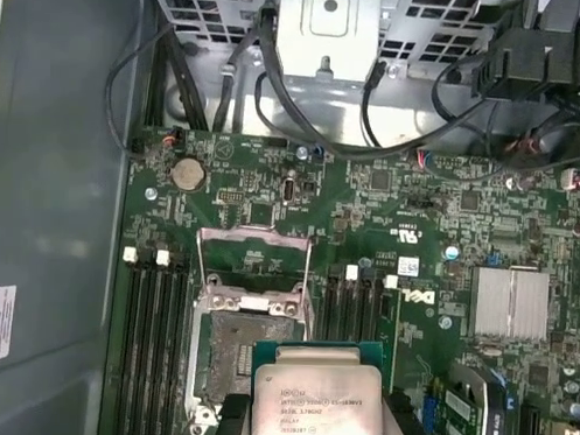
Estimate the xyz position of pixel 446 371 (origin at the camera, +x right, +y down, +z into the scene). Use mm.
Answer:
(98, 97, 286)

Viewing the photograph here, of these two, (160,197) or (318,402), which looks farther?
(160,197)

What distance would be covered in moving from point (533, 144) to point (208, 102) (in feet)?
0.707

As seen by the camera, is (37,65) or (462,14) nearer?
(37,65)

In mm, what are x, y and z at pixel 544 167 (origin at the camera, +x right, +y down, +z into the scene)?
(162, -32, 294)

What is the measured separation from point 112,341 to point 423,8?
0.878 feet

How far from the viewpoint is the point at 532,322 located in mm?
279

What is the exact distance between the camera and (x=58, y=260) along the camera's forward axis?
0.227 m

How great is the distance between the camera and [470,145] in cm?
31.1

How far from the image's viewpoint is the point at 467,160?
0.982ft

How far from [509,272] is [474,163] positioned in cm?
7.2

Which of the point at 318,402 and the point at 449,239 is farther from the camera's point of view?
the point at 449,239

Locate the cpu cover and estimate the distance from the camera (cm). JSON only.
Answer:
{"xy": [256, 260], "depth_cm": 29.5}

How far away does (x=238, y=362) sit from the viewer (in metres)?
0.286

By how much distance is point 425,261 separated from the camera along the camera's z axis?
0.293 m

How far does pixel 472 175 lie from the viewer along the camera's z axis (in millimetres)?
298

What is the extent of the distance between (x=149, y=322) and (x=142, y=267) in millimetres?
35

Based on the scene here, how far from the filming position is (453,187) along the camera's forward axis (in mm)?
298
